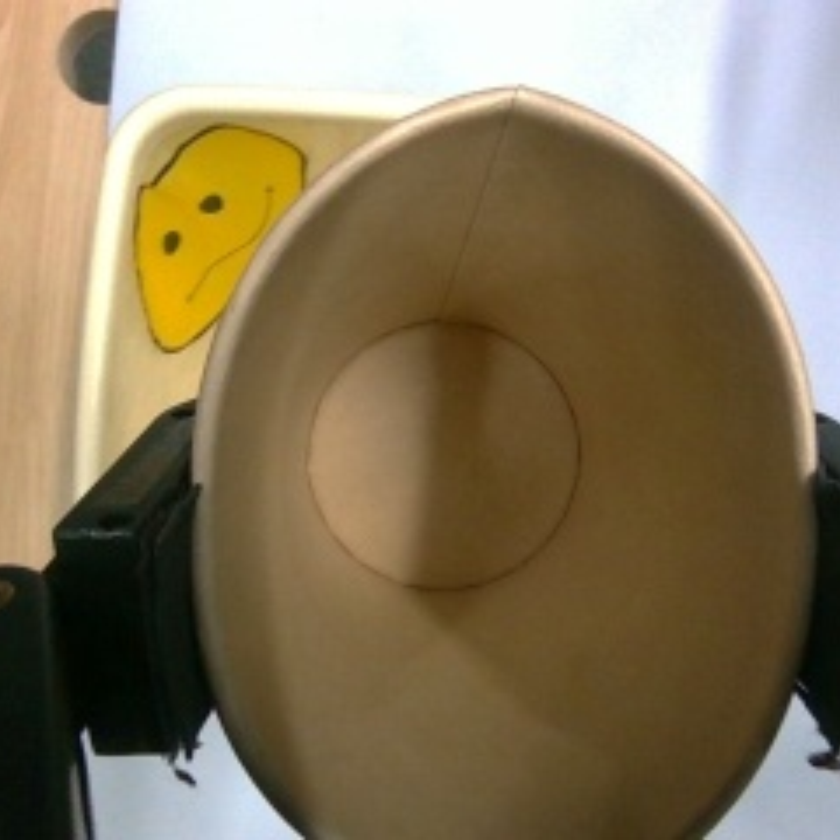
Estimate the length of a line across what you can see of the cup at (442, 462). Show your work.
True span ≈ 6.4 cm
Edge pixels: (194, 462), (813, 462)
Apparent span = 813 - 194 = 619 px
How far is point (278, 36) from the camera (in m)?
0.368
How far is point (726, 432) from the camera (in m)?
0.090
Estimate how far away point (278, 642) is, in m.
0.090
